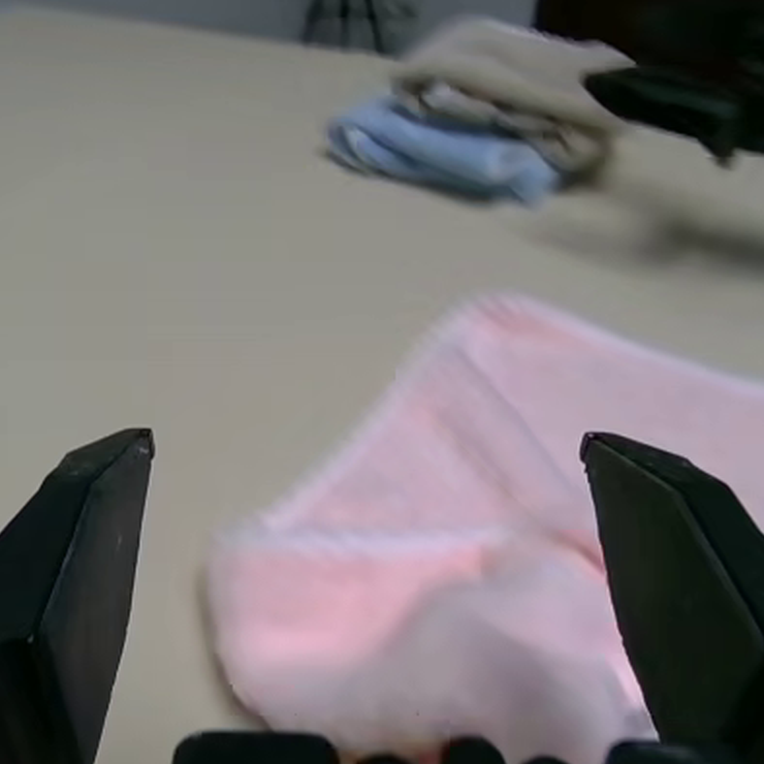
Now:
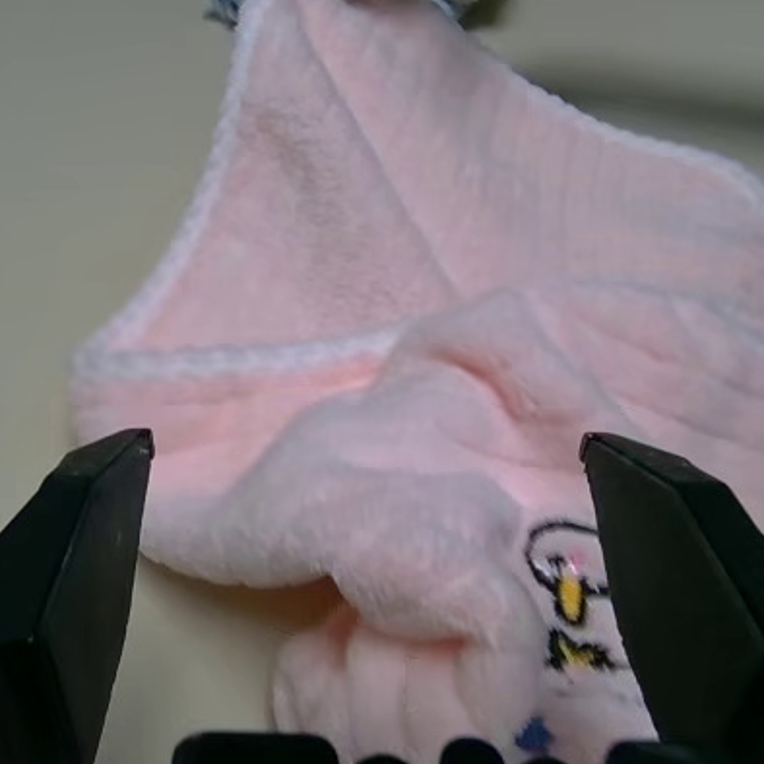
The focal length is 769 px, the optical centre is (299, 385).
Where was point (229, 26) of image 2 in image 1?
[347, 169]
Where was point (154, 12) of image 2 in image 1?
[273, 142]
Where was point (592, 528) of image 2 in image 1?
hidden
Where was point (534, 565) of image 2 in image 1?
hidden
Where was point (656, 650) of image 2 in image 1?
on the gripper
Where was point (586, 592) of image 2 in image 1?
out of view
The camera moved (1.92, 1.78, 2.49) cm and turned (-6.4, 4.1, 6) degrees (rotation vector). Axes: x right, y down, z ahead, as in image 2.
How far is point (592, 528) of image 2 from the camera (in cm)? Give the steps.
Match in image 1: hidden, so can't triangulate
Depth by eye ~ 17.9 cm
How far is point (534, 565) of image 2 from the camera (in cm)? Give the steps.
Match in image 1: hidden, so can't triangulate
Depth by eye ~ 17.7 cm
